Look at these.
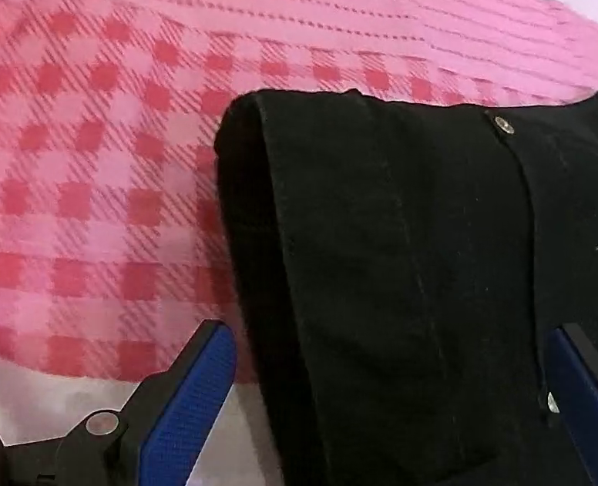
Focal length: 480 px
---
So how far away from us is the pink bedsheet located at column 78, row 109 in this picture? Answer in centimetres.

16.9 cm.

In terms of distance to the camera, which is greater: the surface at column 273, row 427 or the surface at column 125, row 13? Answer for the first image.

The surface at column 125, row 13.

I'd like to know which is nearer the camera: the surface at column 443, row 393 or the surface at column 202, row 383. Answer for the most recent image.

The surface at column 202, row 383.

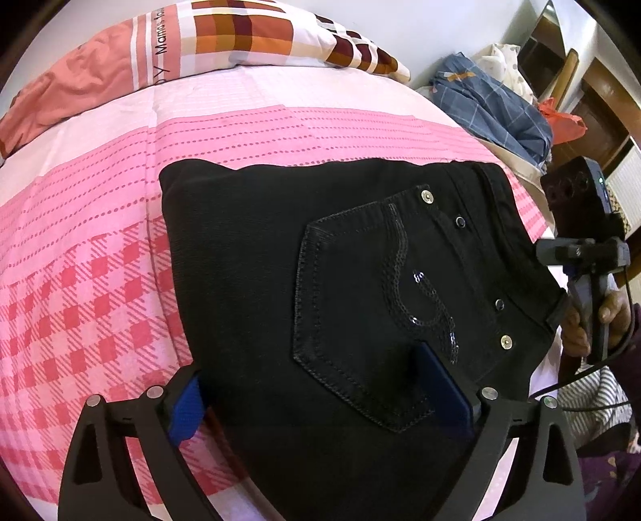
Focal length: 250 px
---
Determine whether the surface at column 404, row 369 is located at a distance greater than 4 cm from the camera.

Yes.

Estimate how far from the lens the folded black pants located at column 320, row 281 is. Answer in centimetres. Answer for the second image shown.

10.2 cm.

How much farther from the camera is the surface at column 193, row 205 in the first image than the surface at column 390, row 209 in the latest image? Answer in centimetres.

4.4 cm.

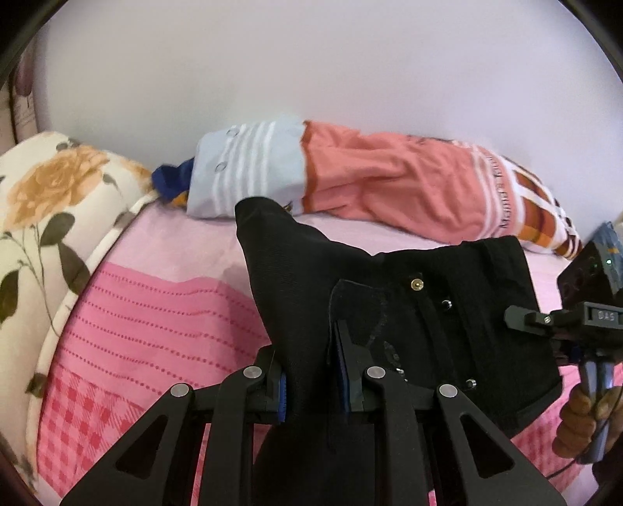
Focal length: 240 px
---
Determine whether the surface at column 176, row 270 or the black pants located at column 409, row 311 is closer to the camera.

The black pants located at column 409, row 311.

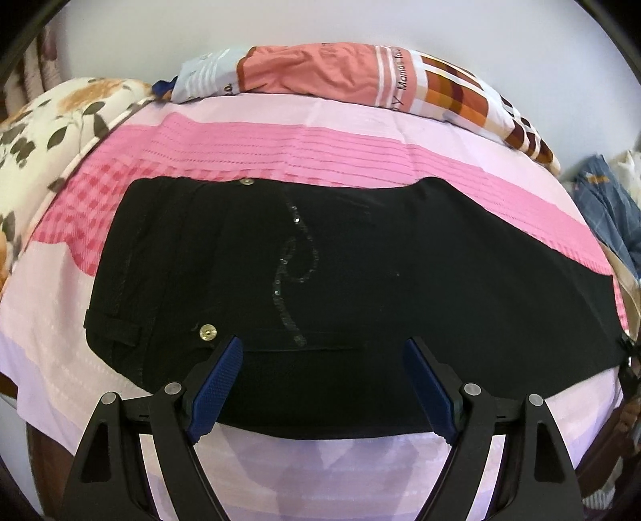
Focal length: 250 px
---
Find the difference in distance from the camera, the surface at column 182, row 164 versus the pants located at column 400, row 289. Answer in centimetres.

8.1 cm.

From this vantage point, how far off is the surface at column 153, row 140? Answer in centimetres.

25.0 cm.

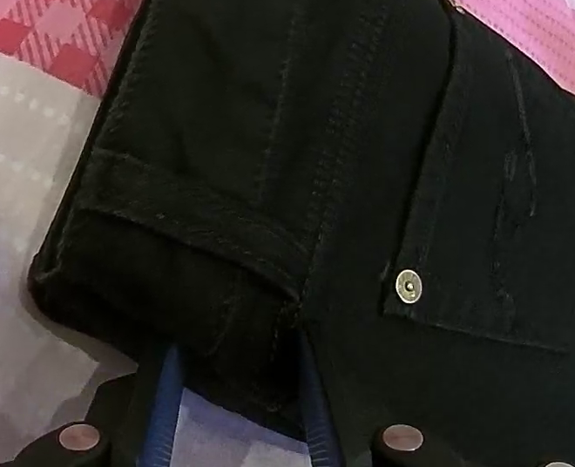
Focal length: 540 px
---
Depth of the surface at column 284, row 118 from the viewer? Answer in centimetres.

12.6 cm.

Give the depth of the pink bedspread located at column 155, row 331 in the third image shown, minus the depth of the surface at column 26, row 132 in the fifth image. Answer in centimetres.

3.2 cm.

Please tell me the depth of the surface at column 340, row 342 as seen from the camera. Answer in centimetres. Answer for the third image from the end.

9.8 cm.

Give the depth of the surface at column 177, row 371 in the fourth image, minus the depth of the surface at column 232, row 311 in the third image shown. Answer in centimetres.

-7.9 cm.

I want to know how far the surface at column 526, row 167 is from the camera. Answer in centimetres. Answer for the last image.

18.3 cm.

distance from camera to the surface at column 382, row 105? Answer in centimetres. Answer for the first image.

15.5 cm.

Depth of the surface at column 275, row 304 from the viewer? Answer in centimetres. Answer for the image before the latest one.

14.5 cm.

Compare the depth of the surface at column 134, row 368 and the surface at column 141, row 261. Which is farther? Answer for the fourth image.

The surface at column 141, row 261.

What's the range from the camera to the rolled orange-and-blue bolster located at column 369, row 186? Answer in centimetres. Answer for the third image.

29.5 cm.

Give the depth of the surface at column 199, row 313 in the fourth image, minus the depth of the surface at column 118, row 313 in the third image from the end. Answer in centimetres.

-4.1 cm.

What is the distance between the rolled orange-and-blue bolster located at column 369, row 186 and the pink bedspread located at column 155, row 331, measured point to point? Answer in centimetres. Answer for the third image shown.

29.2 cm.

